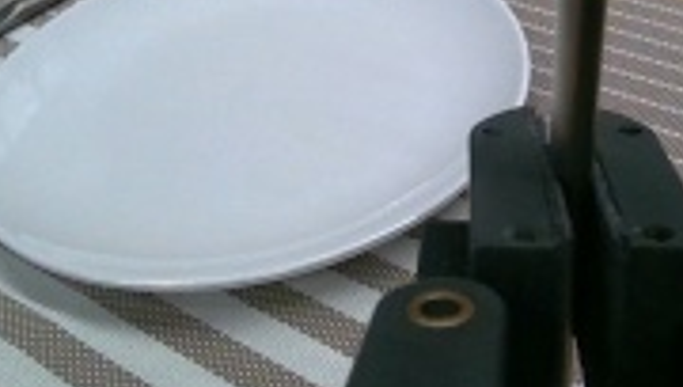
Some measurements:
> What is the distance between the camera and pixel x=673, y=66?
30 cm
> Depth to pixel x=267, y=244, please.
25 cm
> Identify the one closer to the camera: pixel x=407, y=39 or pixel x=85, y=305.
pixel x=85, y=305
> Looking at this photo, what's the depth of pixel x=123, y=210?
29 cm
